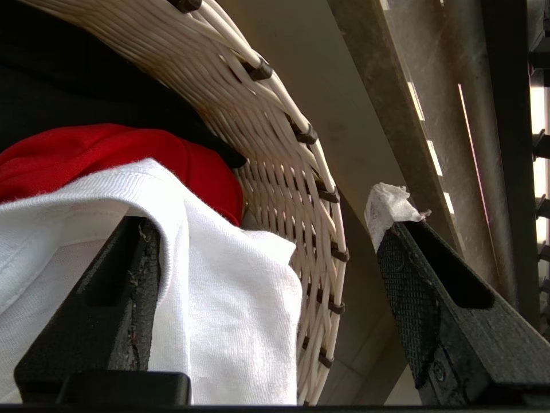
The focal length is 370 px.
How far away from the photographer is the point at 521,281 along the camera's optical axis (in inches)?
26.99

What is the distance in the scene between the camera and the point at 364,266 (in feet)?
2.812

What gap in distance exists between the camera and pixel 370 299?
94.9 centimetres

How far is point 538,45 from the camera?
1.099 ft

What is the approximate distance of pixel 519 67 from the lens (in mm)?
352

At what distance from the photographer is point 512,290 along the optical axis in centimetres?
71.9

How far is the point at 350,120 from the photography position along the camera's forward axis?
0.445 metres

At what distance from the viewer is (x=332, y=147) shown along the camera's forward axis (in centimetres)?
52.5

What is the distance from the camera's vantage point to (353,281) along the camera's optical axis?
85.5 cm

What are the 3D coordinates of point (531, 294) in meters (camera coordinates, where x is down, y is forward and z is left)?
(0.159, 0.709, -0.459)
